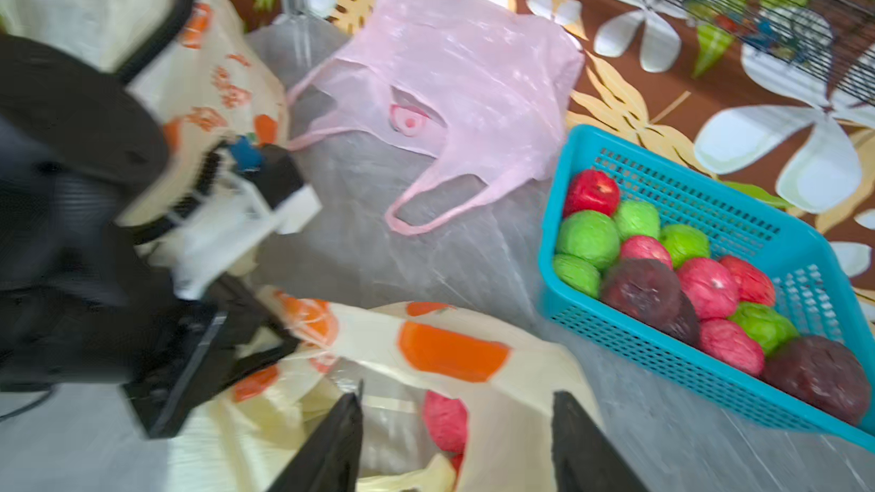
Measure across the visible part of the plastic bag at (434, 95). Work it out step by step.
Actual span ≈ 33.4 cm
Edge pixels: (357, 34), (540, 179)
Apparent span = √((540 - 357)² + (179 - 34)²) = 233 px
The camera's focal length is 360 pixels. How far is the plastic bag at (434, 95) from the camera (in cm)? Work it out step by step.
Distance from the camera = focal length · actual span / apparent span = 360 · 33.4 / 233 = 51.6 cm
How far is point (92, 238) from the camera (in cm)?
12.7
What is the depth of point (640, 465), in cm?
34.8
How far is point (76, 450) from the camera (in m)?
0.265
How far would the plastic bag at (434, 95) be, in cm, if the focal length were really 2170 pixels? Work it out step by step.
Distance from the camera = focal length · actual span / apparent span = 2170 · 33.4 / 233 = 311.1 cm
